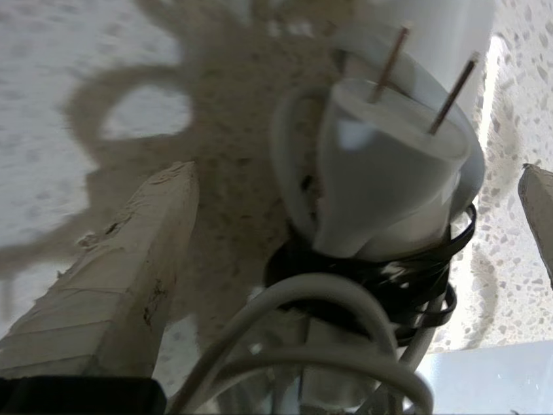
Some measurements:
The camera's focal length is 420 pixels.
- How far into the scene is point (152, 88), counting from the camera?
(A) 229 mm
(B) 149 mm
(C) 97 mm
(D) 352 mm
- B
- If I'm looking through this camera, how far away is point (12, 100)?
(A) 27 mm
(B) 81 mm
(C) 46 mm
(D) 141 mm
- D
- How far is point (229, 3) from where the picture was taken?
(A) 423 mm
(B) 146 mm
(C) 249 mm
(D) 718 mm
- B
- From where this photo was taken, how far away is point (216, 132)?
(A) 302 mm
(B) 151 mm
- B
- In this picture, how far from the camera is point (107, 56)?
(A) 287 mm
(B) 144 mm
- B
